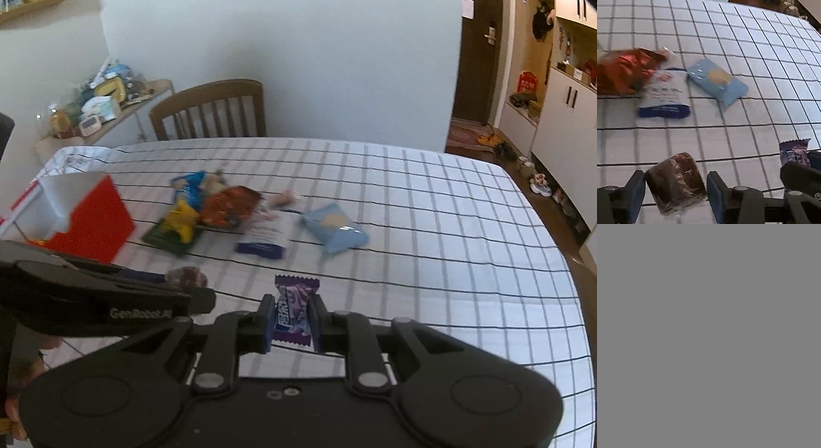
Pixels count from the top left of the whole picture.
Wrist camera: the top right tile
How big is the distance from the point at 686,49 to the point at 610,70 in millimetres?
174

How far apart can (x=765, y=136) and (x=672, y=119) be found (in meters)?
0.128

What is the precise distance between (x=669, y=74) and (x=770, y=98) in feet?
0.532

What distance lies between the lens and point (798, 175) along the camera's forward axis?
157 mm

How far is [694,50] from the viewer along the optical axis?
40.3 centimetres

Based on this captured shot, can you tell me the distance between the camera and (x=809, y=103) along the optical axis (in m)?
0.406

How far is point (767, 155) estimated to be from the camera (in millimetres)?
317

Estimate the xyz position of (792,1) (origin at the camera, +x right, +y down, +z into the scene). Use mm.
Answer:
(923, -1167, 2360)

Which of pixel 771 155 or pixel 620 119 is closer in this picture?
pixel 620 119

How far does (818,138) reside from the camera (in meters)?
0.363

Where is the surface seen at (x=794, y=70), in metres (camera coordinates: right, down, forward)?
(0.165, -0.079, 0.452)

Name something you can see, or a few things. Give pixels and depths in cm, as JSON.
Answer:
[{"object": "checked table", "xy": [760, 82], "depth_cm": 40.0}, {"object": "brown wrapped cake", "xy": [675, 182], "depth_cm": 13.3}]

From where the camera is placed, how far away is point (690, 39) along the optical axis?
418 mm

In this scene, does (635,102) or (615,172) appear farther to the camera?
(635,102)

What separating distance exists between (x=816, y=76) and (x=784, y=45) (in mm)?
96

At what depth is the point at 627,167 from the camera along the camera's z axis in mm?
255

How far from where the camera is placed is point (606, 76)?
0.851ft

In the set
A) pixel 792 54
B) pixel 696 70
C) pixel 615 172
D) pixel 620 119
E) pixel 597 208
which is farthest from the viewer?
pixel 792 54
